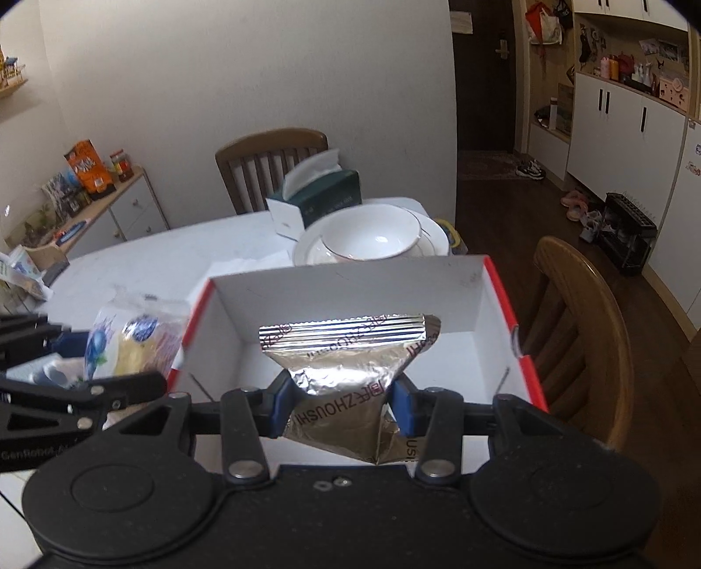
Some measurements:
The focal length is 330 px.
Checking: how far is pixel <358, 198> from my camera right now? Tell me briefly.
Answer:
Estimated at 56.5cm.
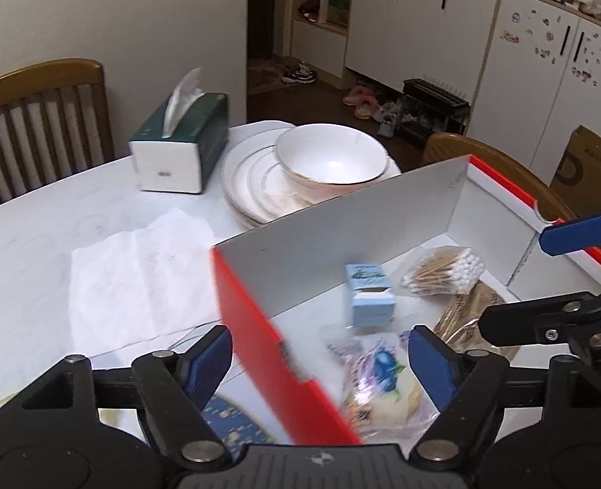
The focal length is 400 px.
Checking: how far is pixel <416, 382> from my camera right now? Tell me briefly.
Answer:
Estimated at 26.5cm.
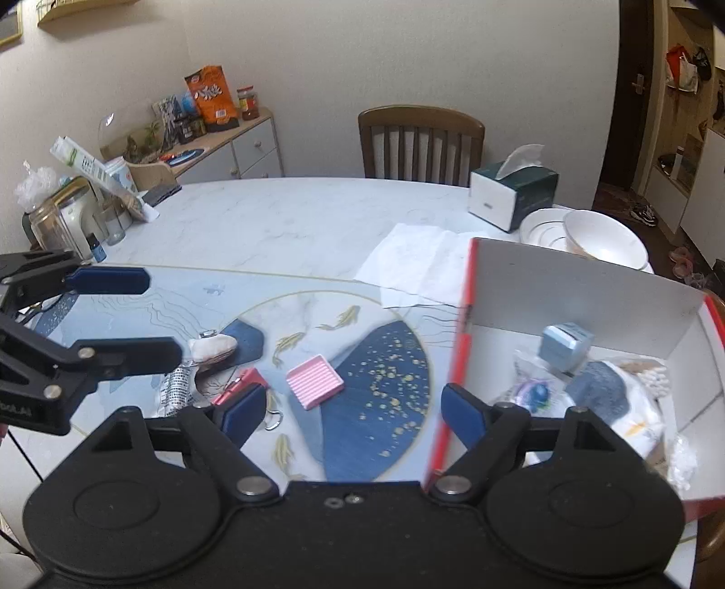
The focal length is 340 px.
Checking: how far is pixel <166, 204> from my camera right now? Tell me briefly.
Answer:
Estimated at 66.7cm.
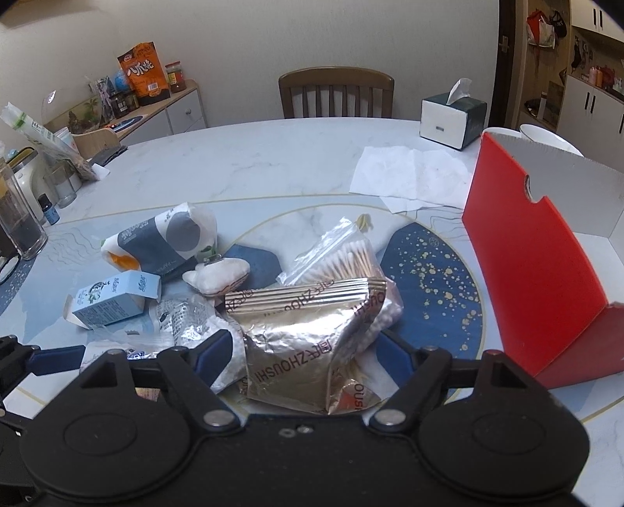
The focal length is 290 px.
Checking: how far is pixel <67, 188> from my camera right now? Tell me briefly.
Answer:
Estimated at 42.5cm.
